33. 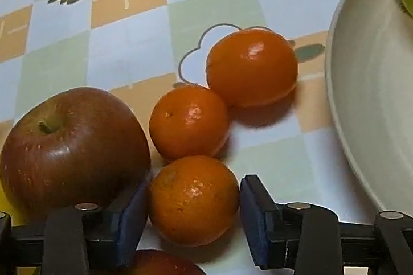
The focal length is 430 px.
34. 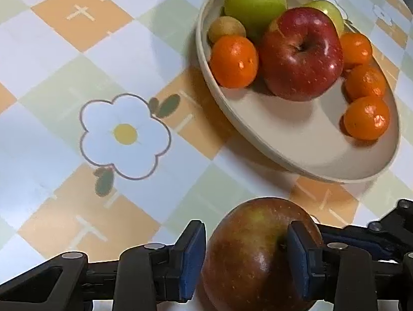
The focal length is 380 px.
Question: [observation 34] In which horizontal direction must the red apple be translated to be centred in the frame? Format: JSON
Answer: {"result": "left"}

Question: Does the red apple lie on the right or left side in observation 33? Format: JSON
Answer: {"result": "left"}

